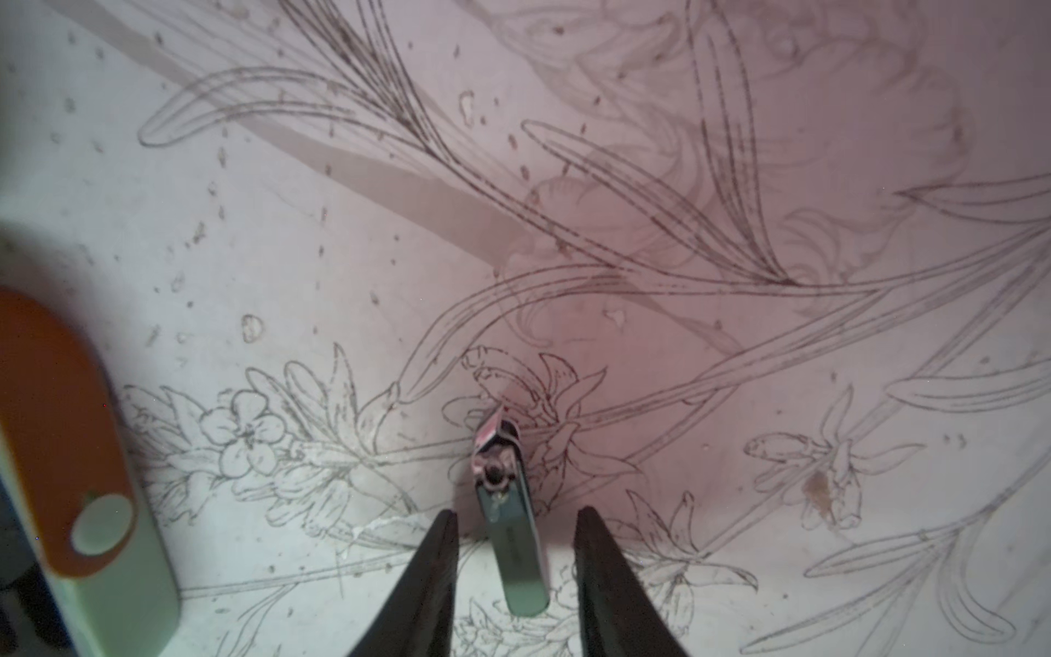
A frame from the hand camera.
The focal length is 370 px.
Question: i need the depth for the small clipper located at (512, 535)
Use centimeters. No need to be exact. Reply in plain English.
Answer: It's 9 cm away.

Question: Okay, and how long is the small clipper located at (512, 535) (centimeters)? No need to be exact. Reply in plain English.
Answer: It's 5 cm long.

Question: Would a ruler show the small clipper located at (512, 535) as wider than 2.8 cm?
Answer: no

